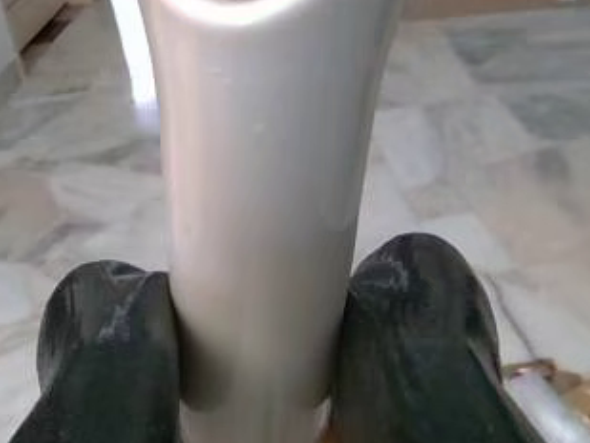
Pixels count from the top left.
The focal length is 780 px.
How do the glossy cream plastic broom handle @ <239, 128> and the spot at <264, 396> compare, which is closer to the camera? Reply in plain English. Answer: The glossy cream plastic broom handle @ <239, 128> is in front.
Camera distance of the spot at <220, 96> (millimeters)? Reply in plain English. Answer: Looks like 69 mm.
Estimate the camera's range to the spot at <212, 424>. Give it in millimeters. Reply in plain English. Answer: It's roughly 95 mm from the lens.
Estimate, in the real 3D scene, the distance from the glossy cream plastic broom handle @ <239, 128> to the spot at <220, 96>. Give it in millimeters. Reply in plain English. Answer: Somewhere around 3 mm.
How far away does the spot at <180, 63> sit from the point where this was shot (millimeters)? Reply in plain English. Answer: It's roughly 69 mm from the lens.
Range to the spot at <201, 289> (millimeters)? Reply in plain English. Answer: 84 mm, roughly.
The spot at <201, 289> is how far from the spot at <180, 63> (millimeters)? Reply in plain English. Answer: 26 mm or so.
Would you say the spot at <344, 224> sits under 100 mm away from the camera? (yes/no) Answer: yes
